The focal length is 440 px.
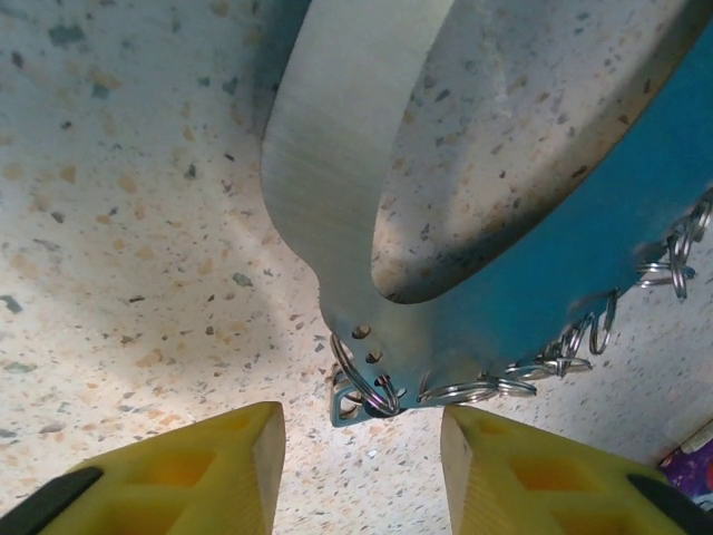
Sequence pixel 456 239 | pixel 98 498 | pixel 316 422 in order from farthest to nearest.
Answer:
pixel 316 422 > pixel 456 239 > pixel 98 498

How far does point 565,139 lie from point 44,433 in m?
0.129

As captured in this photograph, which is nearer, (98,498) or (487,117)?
(98,498)

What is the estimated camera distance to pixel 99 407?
92mm

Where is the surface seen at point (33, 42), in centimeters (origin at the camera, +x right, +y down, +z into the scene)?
(-4.1, -2.8, 5.4)

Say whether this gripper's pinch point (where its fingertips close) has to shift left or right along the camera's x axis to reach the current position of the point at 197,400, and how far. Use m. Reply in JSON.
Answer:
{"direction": "left", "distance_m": 0.039}

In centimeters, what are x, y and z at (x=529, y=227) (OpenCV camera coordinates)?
(4.3, -1.0, 10.8)

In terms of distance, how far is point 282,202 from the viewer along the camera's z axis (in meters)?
0.076

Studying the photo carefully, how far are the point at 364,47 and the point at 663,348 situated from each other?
191 millimetres

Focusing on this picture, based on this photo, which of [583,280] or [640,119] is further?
[583,280]

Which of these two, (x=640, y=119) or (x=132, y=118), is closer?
(x=132, y=118)

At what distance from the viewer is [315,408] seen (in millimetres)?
120

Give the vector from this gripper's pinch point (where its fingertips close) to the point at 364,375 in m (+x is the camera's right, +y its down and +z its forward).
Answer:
(0.001, -0.008, 0.012)

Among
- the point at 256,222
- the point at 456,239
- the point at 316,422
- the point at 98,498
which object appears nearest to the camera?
the point at 98,498

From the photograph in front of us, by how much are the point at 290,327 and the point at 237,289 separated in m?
0.017

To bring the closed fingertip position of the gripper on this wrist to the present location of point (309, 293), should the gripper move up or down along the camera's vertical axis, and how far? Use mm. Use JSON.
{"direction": "up", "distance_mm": 28}

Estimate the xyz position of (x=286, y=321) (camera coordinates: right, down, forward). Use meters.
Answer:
(-0.016, 0.012, 0.097)

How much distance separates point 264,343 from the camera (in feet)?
0.323

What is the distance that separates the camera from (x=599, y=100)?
0.304 feet

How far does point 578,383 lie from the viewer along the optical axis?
17.4 centimetres

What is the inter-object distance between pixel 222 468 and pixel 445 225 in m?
0.065

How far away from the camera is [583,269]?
0.366ft

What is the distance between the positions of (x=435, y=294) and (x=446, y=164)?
3.6cm

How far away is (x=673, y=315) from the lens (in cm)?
16.9

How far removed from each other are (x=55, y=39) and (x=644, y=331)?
0.196 metres

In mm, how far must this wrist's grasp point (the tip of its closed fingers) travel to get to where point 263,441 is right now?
24

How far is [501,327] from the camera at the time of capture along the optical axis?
11.3 cm
